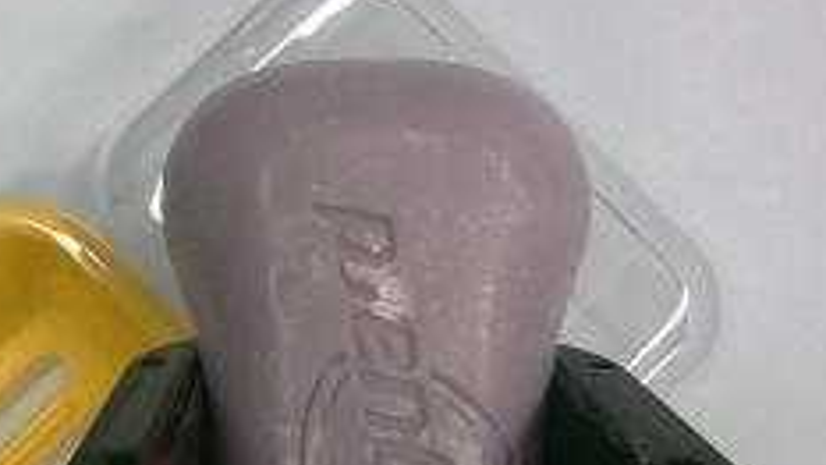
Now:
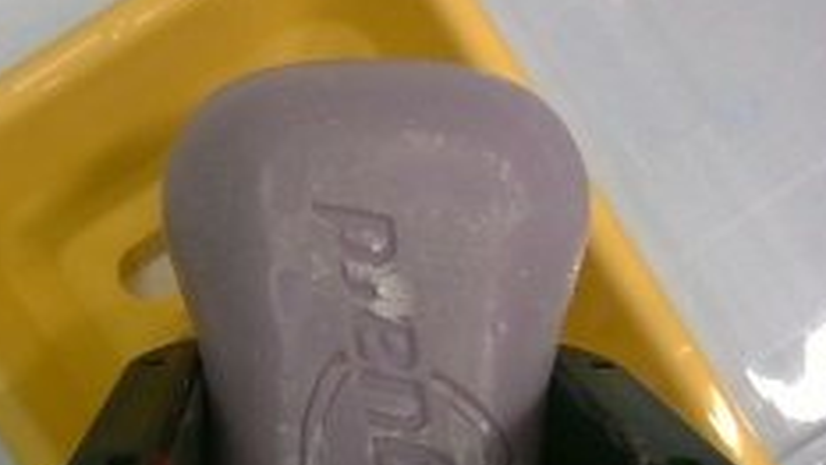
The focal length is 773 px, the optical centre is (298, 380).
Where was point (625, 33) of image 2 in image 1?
hidden
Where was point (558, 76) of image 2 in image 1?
hidden
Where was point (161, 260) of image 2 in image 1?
out of view
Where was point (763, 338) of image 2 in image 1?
hidden
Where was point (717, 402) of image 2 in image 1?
out of view
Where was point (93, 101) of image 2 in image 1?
out of view
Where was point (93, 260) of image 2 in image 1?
out of view
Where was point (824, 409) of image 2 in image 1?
out of view
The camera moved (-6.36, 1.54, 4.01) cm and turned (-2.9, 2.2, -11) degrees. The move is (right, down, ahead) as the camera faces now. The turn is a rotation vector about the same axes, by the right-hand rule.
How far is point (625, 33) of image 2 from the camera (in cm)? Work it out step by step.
Match in image 1: hidden, so can't triangulate
Depth by eye ≈ 14.7 cm
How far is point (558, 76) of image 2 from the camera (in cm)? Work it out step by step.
Match in image 1: hidden, so can't triangulate
Depth by eye ≈ 14.6 cm
